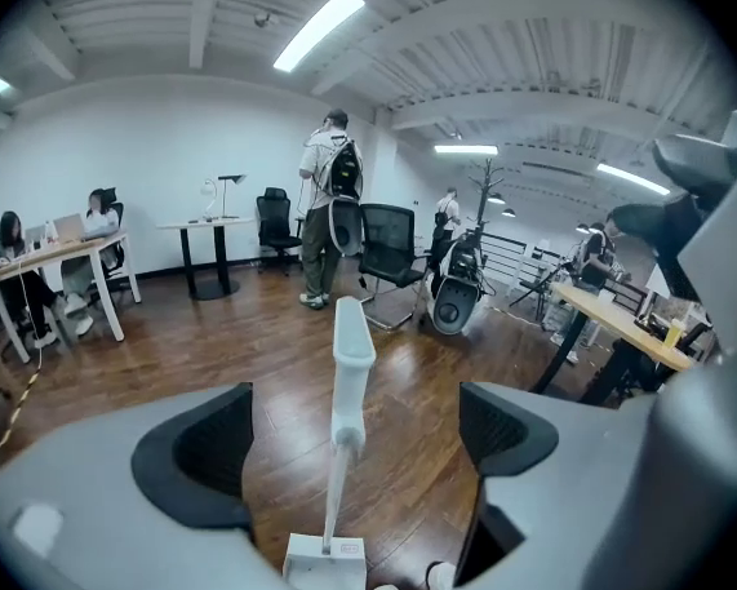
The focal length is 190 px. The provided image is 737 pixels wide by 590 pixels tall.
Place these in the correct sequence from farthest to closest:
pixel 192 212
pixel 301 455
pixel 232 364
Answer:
pixel 192 212
pixel 232 364
pixel 301 455

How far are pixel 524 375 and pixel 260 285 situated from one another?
263.0 centimetres

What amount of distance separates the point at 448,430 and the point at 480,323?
147.0cm

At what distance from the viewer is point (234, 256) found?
2.322 m

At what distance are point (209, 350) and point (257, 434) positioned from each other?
684 millimetres

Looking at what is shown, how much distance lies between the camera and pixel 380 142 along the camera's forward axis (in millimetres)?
2968

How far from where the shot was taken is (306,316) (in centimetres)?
157.9

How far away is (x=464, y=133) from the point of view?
3.080 m

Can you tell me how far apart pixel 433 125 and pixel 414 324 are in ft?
13.211

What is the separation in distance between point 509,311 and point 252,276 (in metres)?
3.448

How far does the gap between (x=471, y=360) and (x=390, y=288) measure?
138.5 centimetres

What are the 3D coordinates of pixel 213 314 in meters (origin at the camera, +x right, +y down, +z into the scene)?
(-1.278, 0.163, 1.333)

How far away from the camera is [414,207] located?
4.574m

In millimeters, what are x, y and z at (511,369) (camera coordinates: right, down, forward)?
(1134, 586, 1305)

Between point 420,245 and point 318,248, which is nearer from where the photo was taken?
point 318,248

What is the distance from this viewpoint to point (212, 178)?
5.680 feet

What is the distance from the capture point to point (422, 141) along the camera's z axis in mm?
3814

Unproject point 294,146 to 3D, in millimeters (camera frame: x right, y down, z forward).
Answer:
(-1012, -2117, 2245)

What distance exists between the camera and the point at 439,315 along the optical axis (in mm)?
1600

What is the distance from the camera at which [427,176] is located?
443.9 cm

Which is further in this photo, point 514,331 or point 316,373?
point 514,331

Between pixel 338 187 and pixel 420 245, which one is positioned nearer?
pixel 338 187

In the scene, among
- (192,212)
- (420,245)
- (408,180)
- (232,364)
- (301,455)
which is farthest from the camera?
(420,245)
